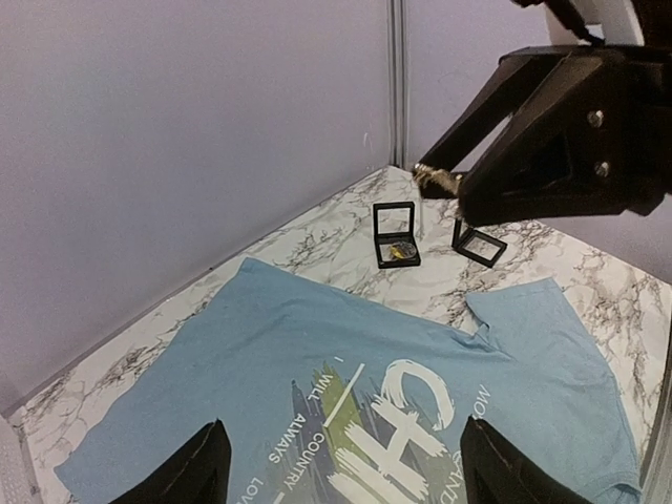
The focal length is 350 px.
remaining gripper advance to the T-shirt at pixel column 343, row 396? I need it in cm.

23.5 cm

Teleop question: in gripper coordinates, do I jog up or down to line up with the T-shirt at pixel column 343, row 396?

down

